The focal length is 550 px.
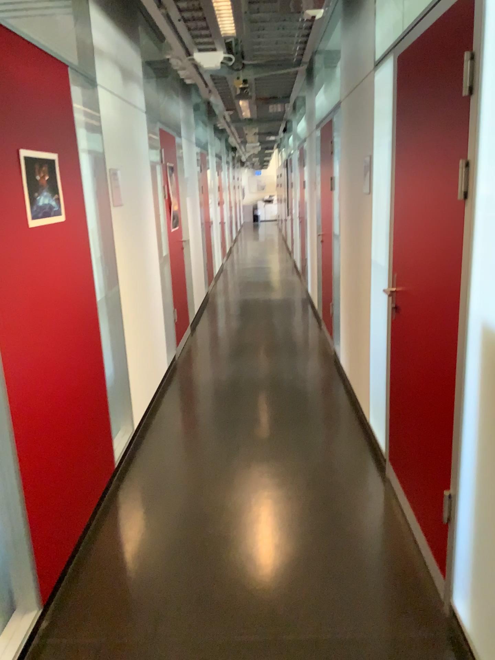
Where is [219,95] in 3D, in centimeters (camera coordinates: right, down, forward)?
(-20, -170, 409)

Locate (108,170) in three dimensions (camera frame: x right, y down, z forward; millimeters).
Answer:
(-840, -927, 3320)

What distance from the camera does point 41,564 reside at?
6.70 ft

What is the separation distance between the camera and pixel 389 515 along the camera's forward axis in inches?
101

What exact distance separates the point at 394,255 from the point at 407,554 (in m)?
1.32

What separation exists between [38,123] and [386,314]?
183 cm

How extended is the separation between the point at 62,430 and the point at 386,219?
1.91 metres

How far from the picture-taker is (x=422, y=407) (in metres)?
2.25

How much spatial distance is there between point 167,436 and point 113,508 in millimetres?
833

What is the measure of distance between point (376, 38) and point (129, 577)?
2.92 m

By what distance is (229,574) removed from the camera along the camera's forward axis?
226 centimetres

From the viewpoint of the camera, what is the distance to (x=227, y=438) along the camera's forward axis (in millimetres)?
3508

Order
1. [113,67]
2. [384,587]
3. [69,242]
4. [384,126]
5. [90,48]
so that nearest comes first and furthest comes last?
[384,587]
[69,242]
[384,126]
[90,48]
[113,67]

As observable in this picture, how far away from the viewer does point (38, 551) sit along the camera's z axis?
6.64ft

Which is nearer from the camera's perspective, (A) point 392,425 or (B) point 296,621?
(B) point 296,621

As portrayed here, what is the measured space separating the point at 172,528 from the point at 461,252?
1.82 m

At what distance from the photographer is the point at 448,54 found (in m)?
1.78

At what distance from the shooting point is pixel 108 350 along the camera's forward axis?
121 inches

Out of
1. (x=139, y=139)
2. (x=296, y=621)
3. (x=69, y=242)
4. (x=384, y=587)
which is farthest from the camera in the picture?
(x=139, y=139)

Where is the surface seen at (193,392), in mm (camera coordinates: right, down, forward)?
(-424, 553, 4367)

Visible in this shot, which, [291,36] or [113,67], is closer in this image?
[291,36]

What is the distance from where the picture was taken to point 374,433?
3.31m

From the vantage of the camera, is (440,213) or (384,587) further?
(384,587)
